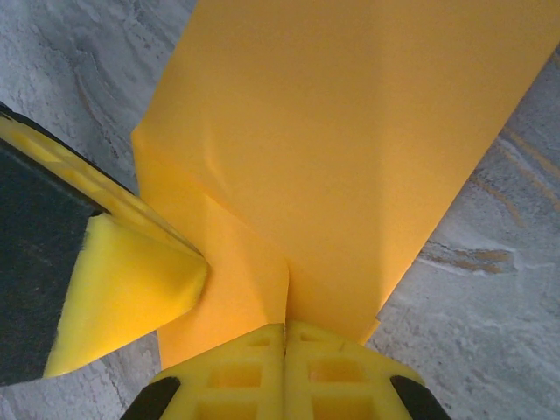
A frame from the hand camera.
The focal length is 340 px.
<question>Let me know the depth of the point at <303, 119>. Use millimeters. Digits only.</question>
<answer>95</answer>
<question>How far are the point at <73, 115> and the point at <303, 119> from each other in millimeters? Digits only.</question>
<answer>96</answer>
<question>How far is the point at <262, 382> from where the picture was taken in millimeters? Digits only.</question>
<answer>62</answer>
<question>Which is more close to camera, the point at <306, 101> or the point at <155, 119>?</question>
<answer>point at <306, 101></answer>
